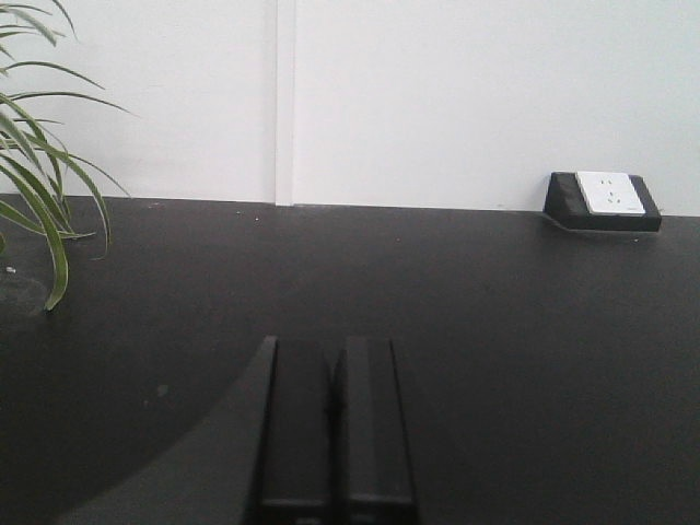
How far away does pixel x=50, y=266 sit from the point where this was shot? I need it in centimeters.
Roughly 58.6 cm from the viewpoint.
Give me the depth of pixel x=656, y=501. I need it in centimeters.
32.1 cm.
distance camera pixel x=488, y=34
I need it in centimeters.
Estimated at 79.1 cm.
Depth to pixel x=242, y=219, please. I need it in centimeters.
Somewhere near 76.5 cm.
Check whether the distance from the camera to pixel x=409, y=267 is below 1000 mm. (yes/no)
Yes.
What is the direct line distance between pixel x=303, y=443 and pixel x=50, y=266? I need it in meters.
I get 0.583 m.
